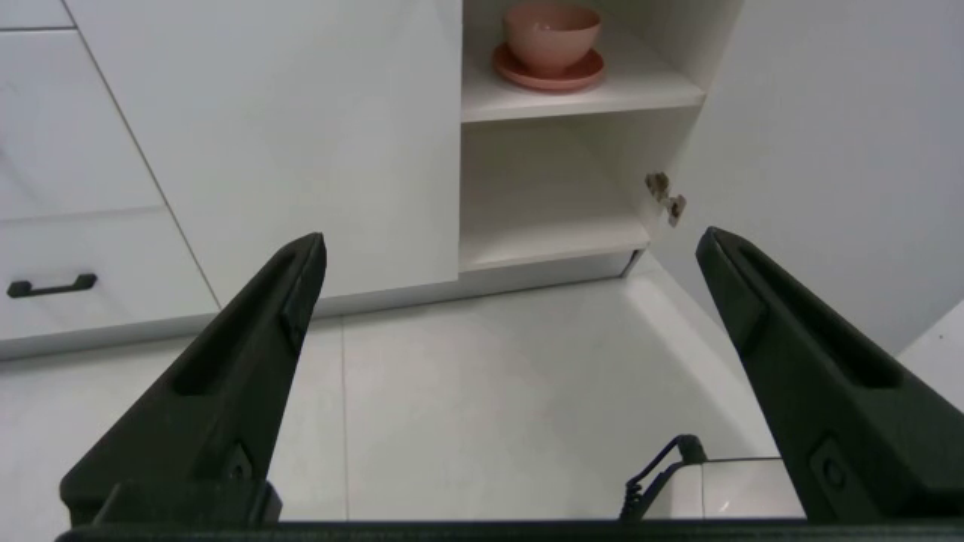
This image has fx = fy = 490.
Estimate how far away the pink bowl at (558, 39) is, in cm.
64.6
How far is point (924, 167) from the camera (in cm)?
45.4
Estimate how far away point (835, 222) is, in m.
0.543
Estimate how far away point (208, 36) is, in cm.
47.8
